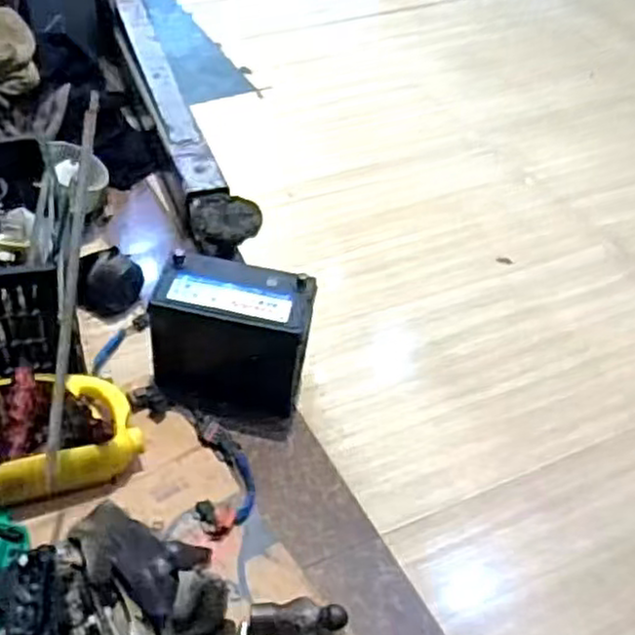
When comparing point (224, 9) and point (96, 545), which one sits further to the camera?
point (224, 9)

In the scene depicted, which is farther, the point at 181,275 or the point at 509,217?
the point at 509,217

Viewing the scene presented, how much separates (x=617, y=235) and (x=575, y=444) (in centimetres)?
54.4

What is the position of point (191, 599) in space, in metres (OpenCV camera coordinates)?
(-0.156, 0.350, 0.861)

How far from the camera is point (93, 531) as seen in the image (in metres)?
0.907

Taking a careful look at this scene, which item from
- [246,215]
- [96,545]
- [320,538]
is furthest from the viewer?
[246,215]

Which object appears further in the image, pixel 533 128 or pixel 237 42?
pixel 237 42

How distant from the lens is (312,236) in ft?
5.168

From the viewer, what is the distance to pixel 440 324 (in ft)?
4.682

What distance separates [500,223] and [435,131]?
32.1 centimetres

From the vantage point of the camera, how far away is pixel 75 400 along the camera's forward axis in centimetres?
94.8

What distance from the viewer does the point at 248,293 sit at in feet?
3.505

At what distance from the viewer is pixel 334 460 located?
3.712ft

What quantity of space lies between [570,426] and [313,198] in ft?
2.308

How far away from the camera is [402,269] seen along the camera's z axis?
153.3cm

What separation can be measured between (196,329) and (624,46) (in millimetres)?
1443

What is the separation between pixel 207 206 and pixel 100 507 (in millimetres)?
590

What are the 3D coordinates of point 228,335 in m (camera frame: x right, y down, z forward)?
(-0.145, 0.029, 1.154)

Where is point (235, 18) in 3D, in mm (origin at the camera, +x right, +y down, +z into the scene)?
(-263, -926, 2294)

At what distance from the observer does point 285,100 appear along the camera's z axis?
6.168 feet

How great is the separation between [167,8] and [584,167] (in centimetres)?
123.7

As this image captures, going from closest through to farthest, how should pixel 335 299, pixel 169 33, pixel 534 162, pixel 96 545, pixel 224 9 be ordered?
pixel 96 545
pixel 335 299
pixel 534 162
pixel 169 33
pixel 224 9

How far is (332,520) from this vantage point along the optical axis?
1.051 m
